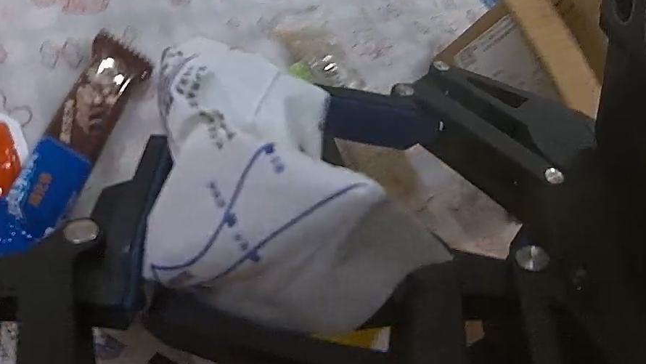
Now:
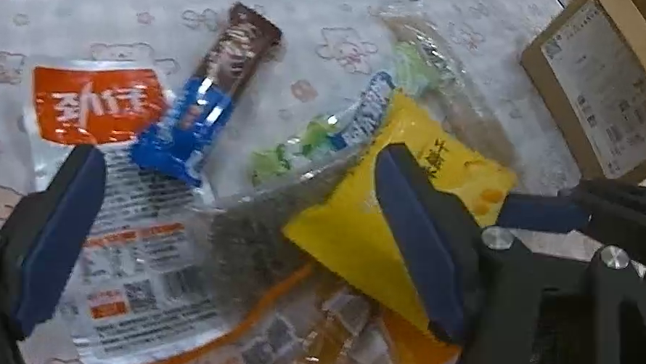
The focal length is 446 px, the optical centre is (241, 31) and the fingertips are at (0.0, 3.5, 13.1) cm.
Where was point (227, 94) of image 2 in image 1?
[83, 154]
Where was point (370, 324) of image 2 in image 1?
out of view
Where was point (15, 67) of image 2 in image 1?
out of view
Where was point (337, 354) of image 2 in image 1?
out of view
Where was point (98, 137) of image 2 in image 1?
out of view
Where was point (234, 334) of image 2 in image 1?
out of view
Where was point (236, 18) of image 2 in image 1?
[99, 53]
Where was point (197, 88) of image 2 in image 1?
[49, 150]
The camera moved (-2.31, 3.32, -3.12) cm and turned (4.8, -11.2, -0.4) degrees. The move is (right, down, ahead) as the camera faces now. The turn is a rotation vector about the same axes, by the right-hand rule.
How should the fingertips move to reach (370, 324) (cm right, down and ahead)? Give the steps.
Match in image 1: out of view, so can't triangulate
Depth by eye ≈ 13.9 cm
Right of the camera ≈ 5.0 cm
Down from the camera ≈ 11.3 cm
From the fingertips = (right, down, depth) − fingertips = (5.0, 11.3, 13.9) − (0.0, 3.5, 13.1) = (5.0, 7.8, 0.8) cm
Is that point where the fingertips would close? no
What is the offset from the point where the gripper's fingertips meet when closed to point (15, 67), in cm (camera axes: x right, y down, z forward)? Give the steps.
Match in image 1: out of view, so can't triangulate
Depth by eye ≈ 17.8 cm
Right of the camera ≈ -9.9 cm
Down from the camera ≈ 1.6 cm
From the fingertips = (right, down, depth) − fingertips = (-9.9, 1.6, 17.8) − (0.0, 3.5, 13.1) = (-9.9, -1.9, 4.7) cm
Is that point where the fingertips would close? no
